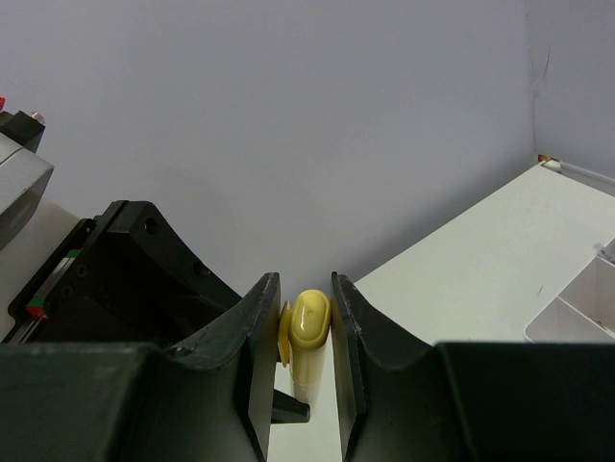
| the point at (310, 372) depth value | 5.8 inches. |
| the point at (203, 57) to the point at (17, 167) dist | 14.2 inches. |
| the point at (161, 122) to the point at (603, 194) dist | 24.7 inches. |
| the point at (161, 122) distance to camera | 17.4 inches. |
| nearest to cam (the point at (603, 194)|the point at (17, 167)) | The point at (17, 167). |
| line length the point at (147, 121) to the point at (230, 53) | 4.9 inches. |
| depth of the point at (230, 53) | 17.0 inches. |
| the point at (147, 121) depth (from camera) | 17.2 inches. |
